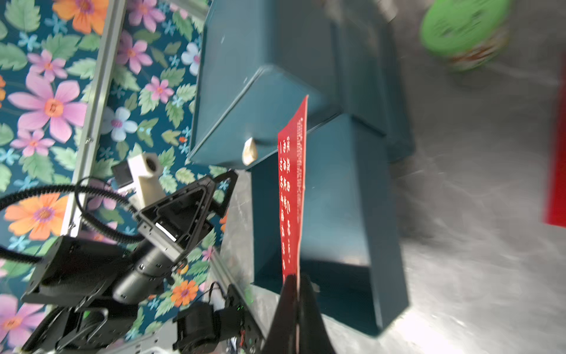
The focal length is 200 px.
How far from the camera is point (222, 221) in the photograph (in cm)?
79.3

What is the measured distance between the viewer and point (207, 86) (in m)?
0.221

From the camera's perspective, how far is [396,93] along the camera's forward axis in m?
0.257

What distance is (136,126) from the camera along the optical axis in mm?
605

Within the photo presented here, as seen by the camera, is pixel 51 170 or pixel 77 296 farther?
pixel 51 170

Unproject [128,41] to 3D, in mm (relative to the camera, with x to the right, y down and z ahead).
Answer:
(-449, -351, 560)

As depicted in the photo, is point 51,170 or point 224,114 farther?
point 51,170

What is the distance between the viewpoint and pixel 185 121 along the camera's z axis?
26.64 inches

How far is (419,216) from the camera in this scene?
239 millimetres

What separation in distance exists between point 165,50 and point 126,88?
0.158 meters

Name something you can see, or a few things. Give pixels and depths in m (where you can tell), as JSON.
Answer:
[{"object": "red postcard", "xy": [293, 190]}, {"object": "green-lidded tub", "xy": [462, 30], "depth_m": 0.191}, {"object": "small pale knob", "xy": [249, 149], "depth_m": 0.202}, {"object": "teal cabinet", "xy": [276, 61], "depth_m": 0.122}]

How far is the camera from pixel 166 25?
1.975ft

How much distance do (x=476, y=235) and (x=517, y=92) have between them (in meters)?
0.135

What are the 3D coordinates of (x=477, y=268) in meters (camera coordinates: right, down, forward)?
(0.186, 0.087, 0.194)

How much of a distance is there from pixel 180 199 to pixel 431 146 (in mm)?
304

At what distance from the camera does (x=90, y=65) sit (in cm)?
52.1

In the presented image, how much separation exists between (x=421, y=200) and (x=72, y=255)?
412 mm
